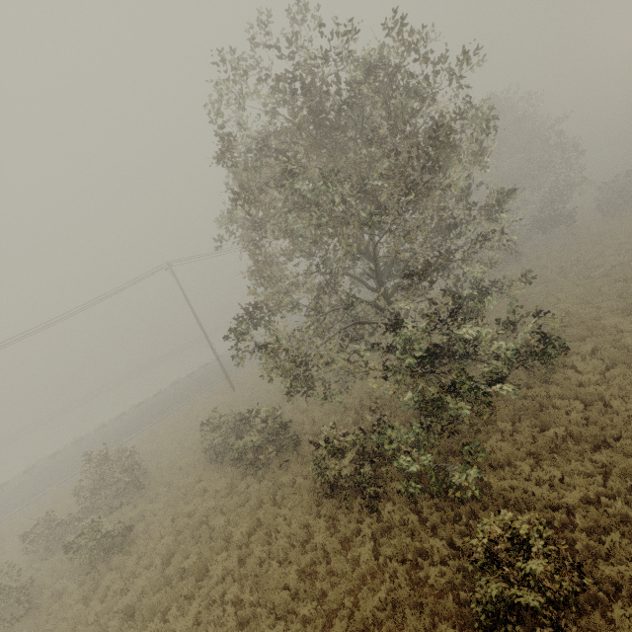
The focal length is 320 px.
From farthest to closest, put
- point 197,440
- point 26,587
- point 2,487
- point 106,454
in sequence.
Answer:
1. point 2,487
2. point 197,440
3. point 106,454
4. point 26,587

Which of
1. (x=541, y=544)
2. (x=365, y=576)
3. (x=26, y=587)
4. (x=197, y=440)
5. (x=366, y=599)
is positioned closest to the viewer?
(x=541, y=544)

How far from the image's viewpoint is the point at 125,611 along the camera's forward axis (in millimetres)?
11062

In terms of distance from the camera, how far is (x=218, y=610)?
9.53 meters

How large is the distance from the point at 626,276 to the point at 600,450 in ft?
45.3

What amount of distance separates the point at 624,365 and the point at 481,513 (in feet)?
27.2

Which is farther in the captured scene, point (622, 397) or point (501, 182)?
point (501, 182)

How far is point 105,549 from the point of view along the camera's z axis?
1423 cm

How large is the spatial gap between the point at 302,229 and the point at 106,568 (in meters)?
16.5

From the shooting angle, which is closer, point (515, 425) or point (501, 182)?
point (515, 425)

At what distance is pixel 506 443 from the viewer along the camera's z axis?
10695mm

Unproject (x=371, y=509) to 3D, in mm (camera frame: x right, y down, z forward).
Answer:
(1960, 6782, 11102)

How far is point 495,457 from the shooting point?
10.6 meters

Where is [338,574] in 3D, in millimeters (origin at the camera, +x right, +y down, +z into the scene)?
(666, 7738, 9469)

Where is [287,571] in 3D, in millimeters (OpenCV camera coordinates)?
(-877, 7958, 9852)

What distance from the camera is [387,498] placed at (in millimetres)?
11141

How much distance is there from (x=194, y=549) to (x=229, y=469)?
4197 mm

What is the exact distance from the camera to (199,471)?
1722cm

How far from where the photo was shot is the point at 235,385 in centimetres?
2877

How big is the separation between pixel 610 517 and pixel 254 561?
10.3 meters

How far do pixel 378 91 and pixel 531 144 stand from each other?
26390mm

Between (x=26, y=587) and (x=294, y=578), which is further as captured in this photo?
(x=26, y=587)
